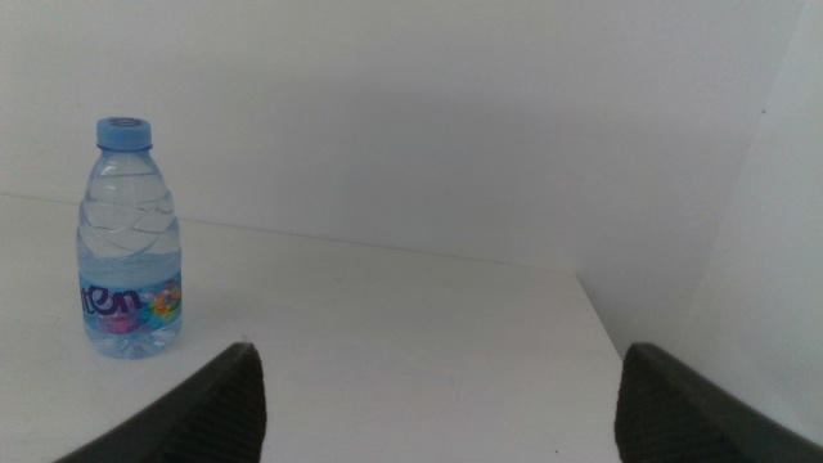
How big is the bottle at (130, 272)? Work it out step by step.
Actual size ≈ 16.6 cm
Edges: (120, 118), (136, 358)
Apparent size = √((136 − 120)² + (358 − 118)²) = 241 px
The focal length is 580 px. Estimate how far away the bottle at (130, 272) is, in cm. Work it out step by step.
Depth = focal length × actual size / apparent size = 580 × 16.6 / 241 = 40.0 cm
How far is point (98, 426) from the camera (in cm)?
35.5
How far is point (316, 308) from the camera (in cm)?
52.2
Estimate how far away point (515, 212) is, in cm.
64.5
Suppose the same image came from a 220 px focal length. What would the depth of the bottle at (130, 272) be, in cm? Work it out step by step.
Depth = focal length × actual size / apparent size = 220 × 16.6 / 241 = 15.2 cm
